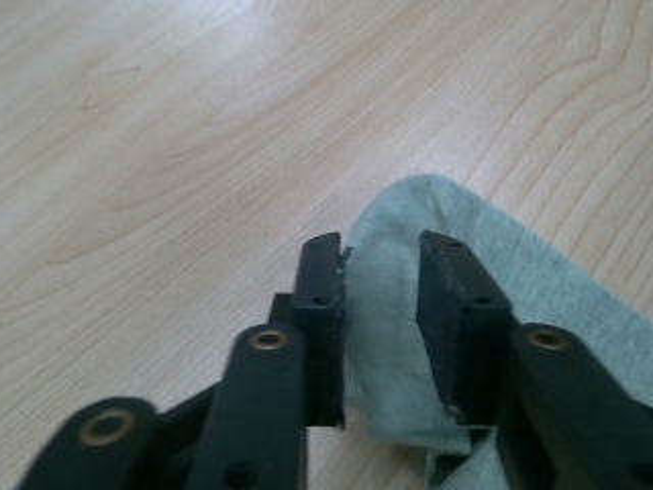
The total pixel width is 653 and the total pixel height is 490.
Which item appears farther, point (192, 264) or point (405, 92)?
point (405, 92)

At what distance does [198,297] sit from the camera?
160 millimetres

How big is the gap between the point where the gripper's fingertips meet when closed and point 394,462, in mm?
64

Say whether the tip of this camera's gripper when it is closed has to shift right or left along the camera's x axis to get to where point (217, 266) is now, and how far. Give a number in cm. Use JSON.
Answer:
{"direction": "left", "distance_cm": 5.2}

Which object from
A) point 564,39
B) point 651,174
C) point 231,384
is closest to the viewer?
point 231,384

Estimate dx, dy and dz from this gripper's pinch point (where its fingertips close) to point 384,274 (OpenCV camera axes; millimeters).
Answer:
(5, 1, 15)

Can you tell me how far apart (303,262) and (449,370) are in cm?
3.7

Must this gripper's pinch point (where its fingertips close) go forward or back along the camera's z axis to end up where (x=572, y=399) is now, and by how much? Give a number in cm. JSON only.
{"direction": "back", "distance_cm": 5.7}

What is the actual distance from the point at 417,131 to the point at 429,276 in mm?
104

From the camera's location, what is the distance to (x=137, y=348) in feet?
0.505

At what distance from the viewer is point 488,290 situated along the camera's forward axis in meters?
0.079

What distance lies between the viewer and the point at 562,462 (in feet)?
0.169

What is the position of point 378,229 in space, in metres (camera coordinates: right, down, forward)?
(0.016, -0.005, 0.139)

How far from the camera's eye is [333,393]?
7.9 cm

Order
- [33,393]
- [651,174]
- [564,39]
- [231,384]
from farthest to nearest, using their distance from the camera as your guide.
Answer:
[564,39] > [651,174] > [33,393] > [231,384]

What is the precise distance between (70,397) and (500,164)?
0.179 m

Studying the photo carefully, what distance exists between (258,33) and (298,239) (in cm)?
11.1

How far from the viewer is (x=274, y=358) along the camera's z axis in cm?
6.7

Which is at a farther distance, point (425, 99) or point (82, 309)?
point (425, 99)

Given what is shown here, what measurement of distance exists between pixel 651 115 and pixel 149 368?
0.223 metres

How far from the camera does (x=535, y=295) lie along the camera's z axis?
0.150 metres

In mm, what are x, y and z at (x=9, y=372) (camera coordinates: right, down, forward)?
(-109, 44, 153)

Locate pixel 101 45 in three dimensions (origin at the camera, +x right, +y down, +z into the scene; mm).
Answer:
(-108, -95, 213)

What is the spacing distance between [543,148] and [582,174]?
0.018 m

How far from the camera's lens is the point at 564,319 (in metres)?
0.144

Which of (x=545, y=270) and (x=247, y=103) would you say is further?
(x=247, y=103)

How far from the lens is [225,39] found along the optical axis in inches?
8.31
